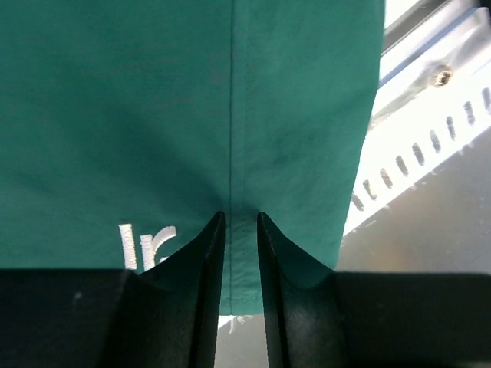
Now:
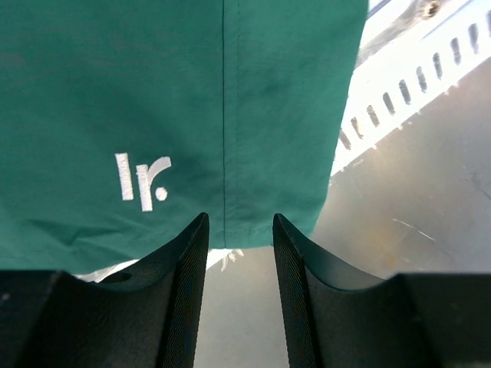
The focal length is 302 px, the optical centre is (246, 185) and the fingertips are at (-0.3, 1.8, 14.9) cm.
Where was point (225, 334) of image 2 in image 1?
out of view
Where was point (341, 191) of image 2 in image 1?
[353, 251]
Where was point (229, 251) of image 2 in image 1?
[236, 316]
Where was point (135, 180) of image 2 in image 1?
[139, 250]
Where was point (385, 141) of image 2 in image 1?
[399, 201]
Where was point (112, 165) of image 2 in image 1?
[115, 236]
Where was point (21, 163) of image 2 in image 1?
[23, 237]
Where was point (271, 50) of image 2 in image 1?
[280, 124]
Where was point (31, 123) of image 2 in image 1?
[34, 198]
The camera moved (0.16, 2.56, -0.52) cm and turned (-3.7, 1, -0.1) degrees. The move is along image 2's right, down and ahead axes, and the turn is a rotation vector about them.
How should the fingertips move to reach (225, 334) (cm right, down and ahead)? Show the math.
Same point in image 1: out of view, so can't triangulate
Estimated depth ~ 25.1 cm
Right of the camera = (x - centre x) * depth / focal length = (225 - 246) * 25.1 / 302 = -1.7 cm
Down from the camera = (y - centre y) * depth / focal length = (334 - 185) * 25.1 / 302 = 12.4 cm
From the fingertips = (right, down, depth) - fingertips = (-1.7, 12.4, 25.1) - (-0.3, 1.8, 14.9) = (-1.4, 10.6, 10.2) cm
Would closing now pinch that exact spot? no
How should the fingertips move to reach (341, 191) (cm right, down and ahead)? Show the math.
Same point in image 1: (353, 251)
Lens distortion: small
Corrected for the turn = (353, 251) rotated by (3.7, -1, 0.1) degrees = (346, 231)
Shift in y = 231 - 191 = 40 px
Pixels from centre = 231 - 185 = 46 px
Depth = (focal length * move down - pixels from centre * move ahead) / shift = (302 * 2.56 - 46 * (-0.52)) / 40 = (773.12 - (-23.92)) / 40 = 797.04 / 40 = 19.9 cm
Right of the camera = (x - centre x) * depth / focal length = (341 - 246) * 19.9 / 302 = 6.3 cm
Down from the camera = (y - centre y) * depth / focal length = (191 - 185) * 19.9 / 302 = 0.4 cm
From the fingertips = (right, down, depth) - fingertips = (6.3, 0.4, 19.9) - (-0.3, 1.8, 14.9) = (6.6, -1.4, 5.0) cm
Would closing now pinch that exact spot? no
